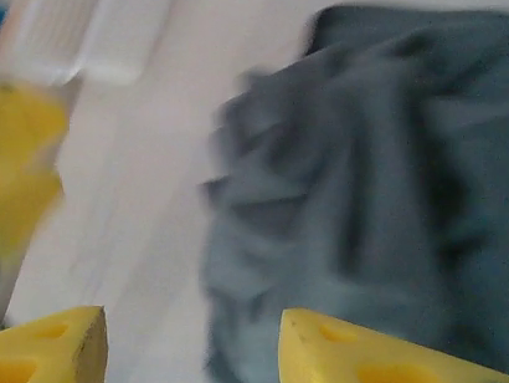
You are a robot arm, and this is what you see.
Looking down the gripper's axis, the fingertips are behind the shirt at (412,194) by 135 millimeters.
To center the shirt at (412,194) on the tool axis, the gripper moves 108 millimeters right and 51 millimeters down.
